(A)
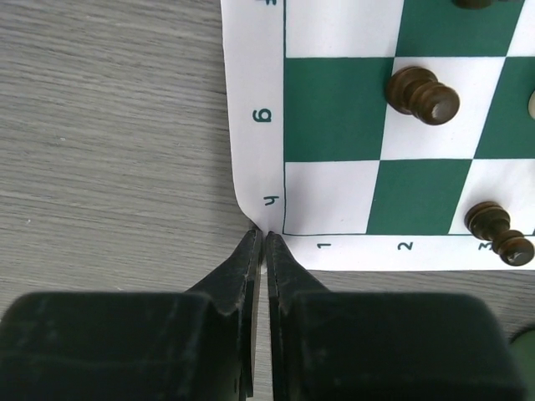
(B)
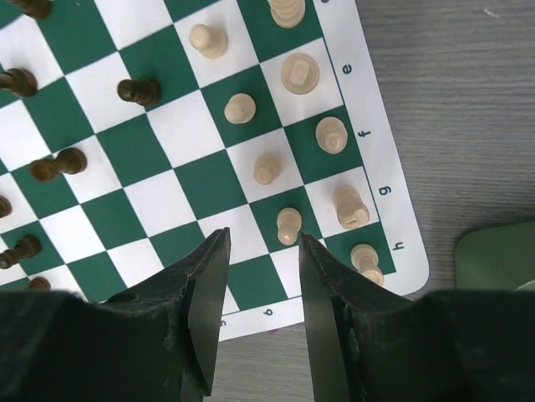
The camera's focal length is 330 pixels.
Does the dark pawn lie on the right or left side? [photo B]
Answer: left
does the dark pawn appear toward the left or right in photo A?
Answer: right
